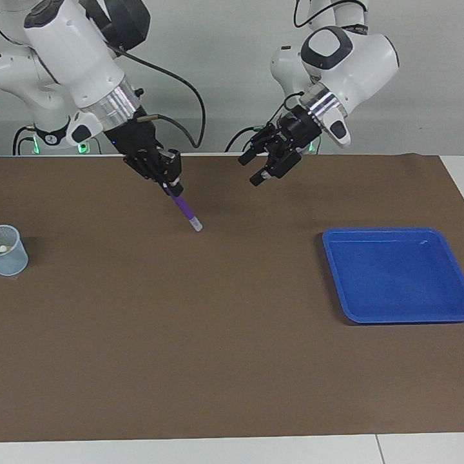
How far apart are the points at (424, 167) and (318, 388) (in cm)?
81.2
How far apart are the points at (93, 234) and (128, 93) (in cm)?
55.0
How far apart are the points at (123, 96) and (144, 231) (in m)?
0.533
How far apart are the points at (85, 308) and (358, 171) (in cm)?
89.6
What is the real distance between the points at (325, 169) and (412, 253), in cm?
34.4
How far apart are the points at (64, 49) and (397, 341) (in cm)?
90.1
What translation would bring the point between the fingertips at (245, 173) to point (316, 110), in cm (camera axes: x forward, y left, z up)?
-9.8, -11.5, 10.1
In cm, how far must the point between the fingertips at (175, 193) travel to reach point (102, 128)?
19.8
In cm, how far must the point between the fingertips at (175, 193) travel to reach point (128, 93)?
21.5
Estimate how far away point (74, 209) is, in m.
1.111
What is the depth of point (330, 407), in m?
0.820
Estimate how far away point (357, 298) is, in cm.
96.0
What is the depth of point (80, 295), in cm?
96.1
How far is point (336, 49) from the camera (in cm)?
72.2
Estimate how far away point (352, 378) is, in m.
0.854
